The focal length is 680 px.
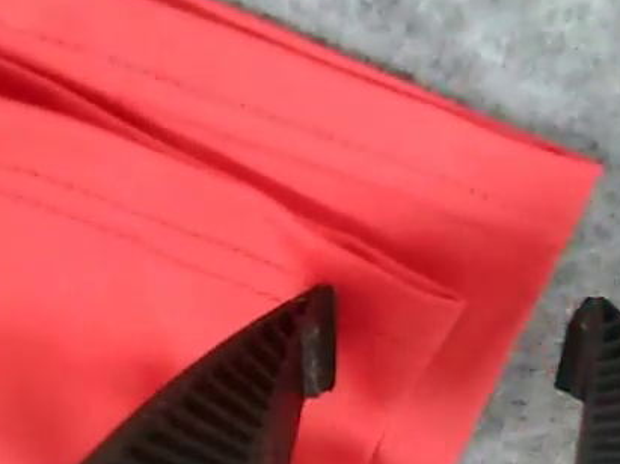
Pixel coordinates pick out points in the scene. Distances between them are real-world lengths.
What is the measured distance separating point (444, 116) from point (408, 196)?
16 millimetres

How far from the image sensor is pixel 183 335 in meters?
0.131

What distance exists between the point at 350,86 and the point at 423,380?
0.201ft

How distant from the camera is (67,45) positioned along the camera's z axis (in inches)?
4.60

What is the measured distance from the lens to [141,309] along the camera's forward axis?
5.08 inches

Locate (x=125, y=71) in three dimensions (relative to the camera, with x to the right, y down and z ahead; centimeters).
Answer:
(-3.1, -2.7, 11.8)

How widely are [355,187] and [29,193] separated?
0.055 metres

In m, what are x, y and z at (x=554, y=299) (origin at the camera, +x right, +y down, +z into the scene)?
(0.049, 0.014, 0.133)

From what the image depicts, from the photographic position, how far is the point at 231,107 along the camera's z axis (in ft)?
0.390

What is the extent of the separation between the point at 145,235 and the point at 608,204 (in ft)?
0.282

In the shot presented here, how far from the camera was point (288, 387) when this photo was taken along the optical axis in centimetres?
11.3

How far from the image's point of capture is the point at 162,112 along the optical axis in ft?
0.394

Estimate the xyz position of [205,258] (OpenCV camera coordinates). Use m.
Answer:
(-0.019, 0.005, 0.126)

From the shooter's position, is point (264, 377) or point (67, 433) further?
point (67, 433)

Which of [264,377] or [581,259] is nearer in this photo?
[264,377]

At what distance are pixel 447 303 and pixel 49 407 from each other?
0.078 m

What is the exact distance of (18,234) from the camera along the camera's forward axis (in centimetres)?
12.4

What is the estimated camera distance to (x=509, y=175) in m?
0.122

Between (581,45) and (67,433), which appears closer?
(581,45)

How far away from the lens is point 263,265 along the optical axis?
129 mm

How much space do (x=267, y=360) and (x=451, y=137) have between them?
0.165 ft
